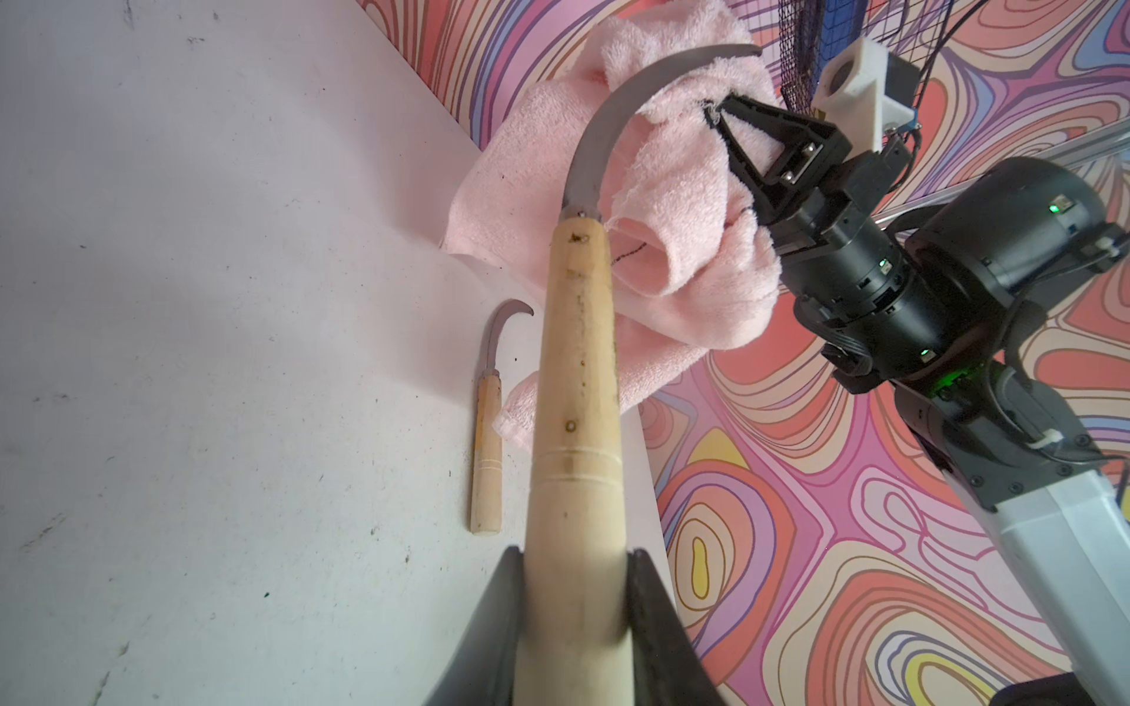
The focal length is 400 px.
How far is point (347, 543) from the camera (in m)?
0.223
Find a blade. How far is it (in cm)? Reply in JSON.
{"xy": [684, 65], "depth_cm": 20.2}
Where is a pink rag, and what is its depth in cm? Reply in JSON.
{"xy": [696, 268], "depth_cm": 21.2}
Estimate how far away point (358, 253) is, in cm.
29.1
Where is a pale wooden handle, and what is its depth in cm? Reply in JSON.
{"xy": [488, 472], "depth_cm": 32.2}
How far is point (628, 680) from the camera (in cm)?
7.9
